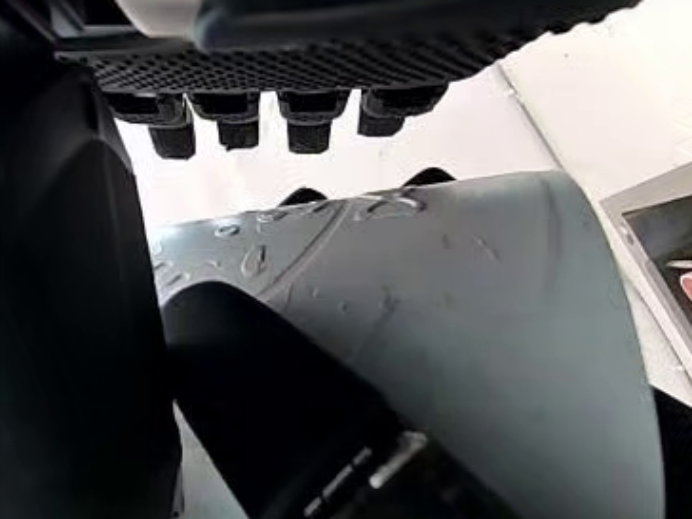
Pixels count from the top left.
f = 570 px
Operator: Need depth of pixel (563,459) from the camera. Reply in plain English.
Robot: That's 2.7 inches.
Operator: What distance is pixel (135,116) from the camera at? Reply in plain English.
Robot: 4.6 inches.
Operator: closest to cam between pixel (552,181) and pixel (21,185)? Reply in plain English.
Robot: That would be pixel (21,185).
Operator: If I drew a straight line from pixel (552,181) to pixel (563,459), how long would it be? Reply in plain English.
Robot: Around 1.5 inches.
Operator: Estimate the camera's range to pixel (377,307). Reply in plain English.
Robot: It's about 3.1 inches away.
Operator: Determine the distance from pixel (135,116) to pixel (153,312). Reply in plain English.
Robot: It's about 2.6 inches.
